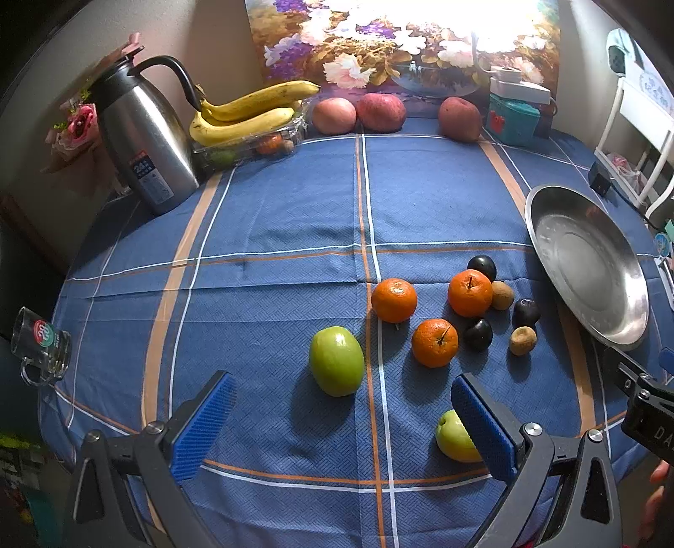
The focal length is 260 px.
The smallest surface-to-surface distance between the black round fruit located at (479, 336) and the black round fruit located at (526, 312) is 1.4 inches.
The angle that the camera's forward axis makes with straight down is 33°.
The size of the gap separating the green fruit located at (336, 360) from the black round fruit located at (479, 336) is 3.3 inches.
